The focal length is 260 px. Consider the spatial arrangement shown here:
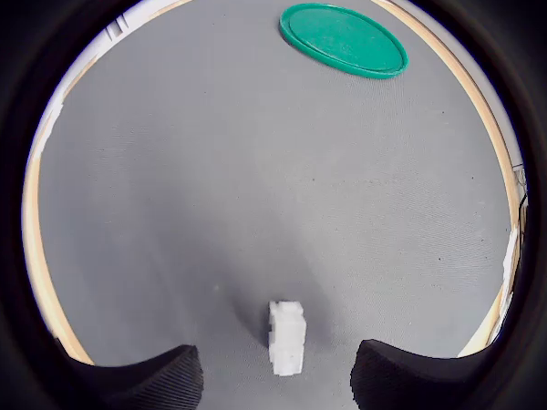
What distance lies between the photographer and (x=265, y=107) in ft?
0.345

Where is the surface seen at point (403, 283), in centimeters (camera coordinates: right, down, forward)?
(6.0, 3.6, 9.9)

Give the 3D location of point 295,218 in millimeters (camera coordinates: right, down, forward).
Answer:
(9, 5, 100)

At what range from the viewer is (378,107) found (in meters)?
0.108

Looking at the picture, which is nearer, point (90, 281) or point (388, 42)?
point (90, 281)

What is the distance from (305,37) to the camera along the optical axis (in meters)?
0.109

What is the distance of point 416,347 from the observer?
95 millimetres

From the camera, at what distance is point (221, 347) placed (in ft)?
0.302

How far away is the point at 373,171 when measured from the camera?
0.104 m

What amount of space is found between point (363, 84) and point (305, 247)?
0.087 m

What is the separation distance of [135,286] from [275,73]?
0.119m

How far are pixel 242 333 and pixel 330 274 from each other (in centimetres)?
4.3

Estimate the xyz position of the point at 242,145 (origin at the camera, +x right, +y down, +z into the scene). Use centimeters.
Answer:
(-1.2, -2.4, 10.3)

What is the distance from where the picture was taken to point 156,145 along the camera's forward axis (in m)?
0.101

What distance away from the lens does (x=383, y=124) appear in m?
0.107

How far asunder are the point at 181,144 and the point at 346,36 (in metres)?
0.116

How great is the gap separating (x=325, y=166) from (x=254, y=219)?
0.035 m

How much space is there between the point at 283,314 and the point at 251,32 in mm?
144

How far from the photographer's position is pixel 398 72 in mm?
108
